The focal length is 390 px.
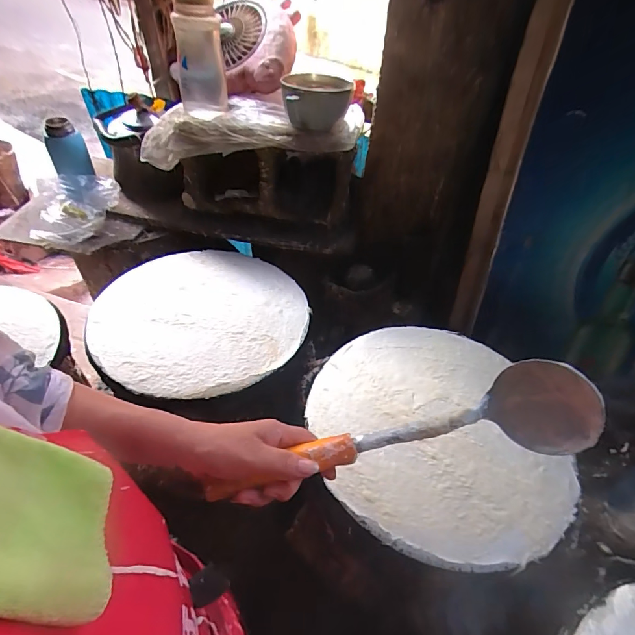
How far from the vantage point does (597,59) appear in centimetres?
53.2

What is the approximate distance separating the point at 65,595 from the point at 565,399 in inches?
16.61

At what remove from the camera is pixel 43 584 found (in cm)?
17.8

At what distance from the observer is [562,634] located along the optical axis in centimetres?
40.7

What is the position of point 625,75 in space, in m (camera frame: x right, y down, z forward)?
(0.436, -0.342, 0.547)

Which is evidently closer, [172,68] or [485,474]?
[485,474]

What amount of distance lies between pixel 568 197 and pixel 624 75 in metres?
0.18

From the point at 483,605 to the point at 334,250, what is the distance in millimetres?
762

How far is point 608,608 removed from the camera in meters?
0.41

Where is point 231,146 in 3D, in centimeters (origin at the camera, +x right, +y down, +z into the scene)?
(-17.0, -33.9, 76.6)

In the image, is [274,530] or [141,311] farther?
[274,530]

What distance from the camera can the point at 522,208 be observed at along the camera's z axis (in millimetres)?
714

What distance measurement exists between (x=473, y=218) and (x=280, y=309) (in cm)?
47.6

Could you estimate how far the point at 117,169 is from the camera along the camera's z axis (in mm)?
918

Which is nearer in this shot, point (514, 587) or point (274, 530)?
point (514, 587)

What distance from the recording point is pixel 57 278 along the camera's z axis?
2.23 metres

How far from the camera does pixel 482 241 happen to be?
86.7 cm

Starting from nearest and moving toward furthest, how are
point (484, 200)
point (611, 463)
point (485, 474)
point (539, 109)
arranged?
point (485, 474), point (539, 109), point (611, 463), point (484, 200)

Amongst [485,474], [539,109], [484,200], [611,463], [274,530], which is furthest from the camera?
[274,530]

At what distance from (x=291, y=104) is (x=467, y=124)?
33.0 centimetres

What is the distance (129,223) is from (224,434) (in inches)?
29.16

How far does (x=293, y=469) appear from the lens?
0.34 m

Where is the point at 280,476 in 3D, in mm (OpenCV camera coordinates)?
(-34, 145, 351)
